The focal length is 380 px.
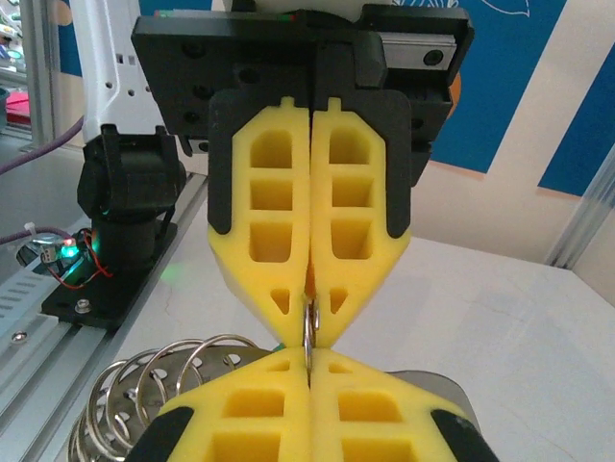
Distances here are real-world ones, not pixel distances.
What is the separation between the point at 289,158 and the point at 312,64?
0.091 ft

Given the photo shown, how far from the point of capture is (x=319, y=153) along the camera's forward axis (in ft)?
0.32

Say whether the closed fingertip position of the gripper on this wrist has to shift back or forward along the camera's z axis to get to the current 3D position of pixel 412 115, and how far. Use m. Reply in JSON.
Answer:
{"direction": "forward", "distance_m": 0.039}

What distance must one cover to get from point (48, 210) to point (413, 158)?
0.50 metres

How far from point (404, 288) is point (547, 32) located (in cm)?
47.6

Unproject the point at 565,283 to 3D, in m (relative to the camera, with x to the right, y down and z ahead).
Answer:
(0.463, 0.093, 0.666)

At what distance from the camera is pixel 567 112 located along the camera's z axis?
2.155 ft

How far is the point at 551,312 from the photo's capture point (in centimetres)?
55.9

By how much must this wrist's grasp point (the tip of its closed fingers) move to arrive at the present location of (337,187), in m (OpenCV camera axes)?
(0.007, -0.045, 0.005)

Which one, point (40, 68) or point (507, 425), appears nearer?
point (507, 425)

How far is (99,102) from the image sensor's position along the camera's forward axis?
12.74 inches

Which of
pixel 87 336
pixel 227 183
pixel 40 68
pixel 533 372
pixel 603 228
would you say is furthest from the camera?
pixel 603 228

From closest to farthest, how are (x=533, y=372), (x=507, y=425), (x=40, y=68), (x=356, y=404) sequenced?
1. (x=356, y=404)
2. (x=507, y=425)
3. (x=533, y=372)
4. (x=40, y=68)

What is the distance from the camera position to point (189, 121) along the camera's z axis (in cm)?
13.0

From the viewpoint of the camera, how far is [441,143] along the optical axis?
0.68 meters

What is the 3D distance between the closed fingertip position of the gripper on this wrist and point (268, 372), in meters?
0.02

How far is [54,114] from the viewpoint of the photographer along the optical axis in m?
0.63

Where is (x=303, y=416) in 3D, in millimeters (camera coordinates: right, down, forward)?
(0, 31, 62)

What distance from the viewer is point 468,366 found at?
409mm

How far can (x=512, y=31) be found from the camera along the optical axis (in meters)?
0.60

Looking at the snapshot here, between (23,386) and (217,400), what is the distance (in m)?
0.29

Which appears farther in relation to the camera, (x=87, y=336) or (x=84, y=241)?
(x=84, y=241)

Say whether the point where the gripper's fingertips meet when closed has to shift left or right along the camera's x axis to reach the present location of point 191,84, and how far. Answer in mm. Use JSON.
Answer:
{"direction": "left", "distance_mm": 36}

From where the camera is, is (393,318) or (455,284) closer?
(393,318)

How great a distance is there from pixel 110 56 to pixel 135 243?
0.18 m

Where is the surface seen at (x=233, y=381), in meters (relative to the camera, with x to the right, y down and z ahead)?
(-0.014, 0.029, 0.073)

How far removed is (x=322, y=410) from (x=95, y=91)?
35.2 centimetres
